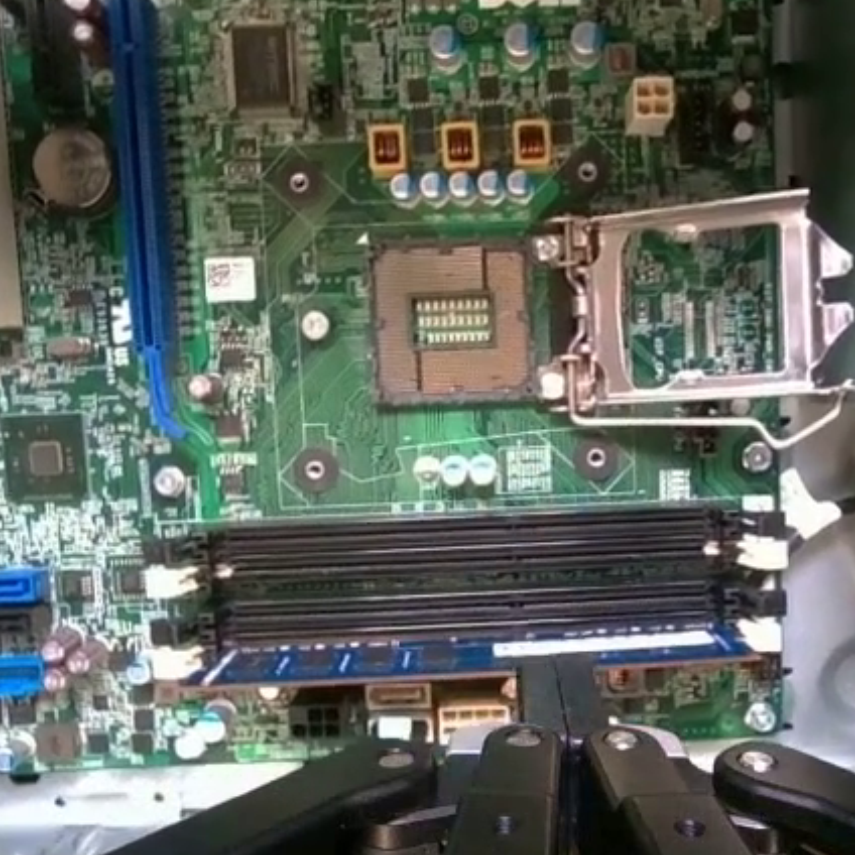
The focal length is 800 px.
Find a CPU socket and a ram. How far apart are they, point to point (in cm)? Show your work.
CPU socket: at (450, 321), depth ≈ 20.9 cm
Ram: at (357, 658), depth ≈ 19.8 cm
Gap across the image ≈ 8.9 cm
Depth gap = 20.9 - 19.8 = 1.1 cm
Straight-line distance = √(gap across the image² + depth gap²) = √(8.9² + 1.1²) = 9.0 cm
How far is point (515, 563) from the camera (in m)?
0.210
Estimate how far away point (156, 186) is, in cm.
20.0
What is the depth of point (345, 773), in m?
0.106
